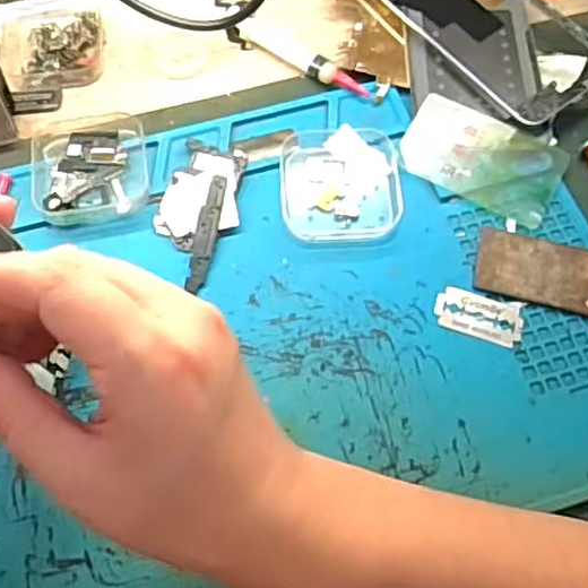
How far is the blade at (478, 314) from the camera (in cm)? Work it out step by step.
Opposite edges: (433, 306), (523, 329)
True size ≈ 4.7 cm
Apparent size = √((523 − 433)² + (329 − 306)²) = 93 px
Focal length ≈ 720 px
Depth = focal length × true size ÷ apparent size = 720 × 4.7 ÷ 93 = 36.4 cm
